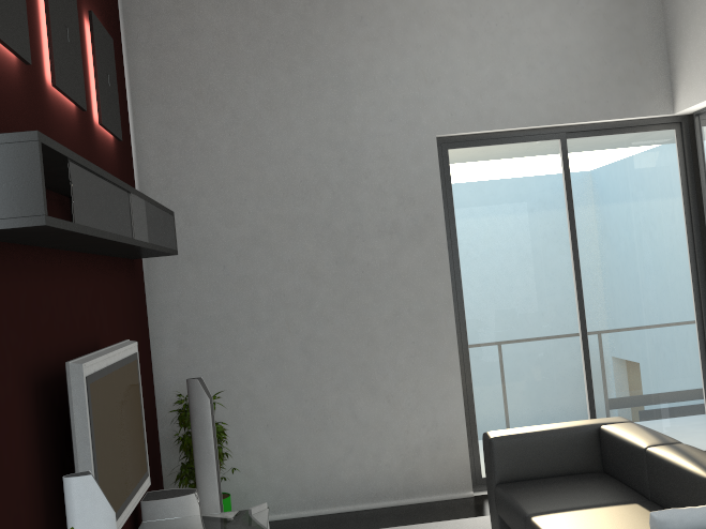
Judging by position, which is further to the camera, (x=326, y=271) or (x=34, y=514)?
(x=326, y=271)

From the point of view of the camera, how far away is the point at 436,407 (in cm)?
708

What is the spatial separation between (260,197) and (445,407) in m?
2.07

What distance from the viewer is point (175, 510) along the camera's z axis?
559cm

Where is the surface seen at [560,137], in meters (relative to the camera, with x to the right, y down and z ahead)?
(1.60, -0.98, 7.28)

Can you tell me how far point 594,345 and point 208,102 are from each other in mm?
3453

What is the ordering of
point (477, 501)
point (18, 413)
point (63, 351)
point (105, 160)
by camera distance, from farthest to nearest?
point (477, 501) → point (105, 160) → point (63, 351) → point (18, 413)

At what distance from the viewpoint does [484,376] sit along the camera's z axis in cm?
721

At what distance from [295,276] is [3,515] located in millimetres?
3913

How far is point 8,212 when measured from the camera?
2.97 meters

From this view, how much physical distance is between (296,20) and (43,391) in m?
4.00

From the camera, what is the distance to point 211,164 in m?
6.99

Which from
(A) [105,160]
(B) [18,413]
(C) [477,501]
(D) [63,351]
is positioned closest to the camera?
(B) [18,413]

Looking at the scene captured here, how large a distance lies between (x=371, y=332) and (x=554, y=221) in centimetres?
165

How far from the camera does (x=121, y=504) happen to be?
4.32 metres

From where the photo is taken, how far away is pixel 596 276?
7.31 metres

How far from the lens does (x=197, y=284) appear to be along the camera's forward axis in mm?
6972

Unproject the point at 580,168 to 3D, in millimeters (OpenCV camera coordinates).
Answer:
(1754, -741, 7315)

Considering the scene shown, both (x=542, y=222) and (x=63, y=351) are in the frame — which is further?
(x=542, y=222)

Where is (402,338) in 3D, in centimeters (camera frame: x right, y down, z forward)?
(37, 55, 707)

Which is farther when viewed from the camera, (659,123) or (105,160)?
(659,123)

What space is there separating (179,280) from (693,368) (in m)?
3.98

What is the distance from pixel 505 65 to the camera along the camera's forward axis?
7.16 meters
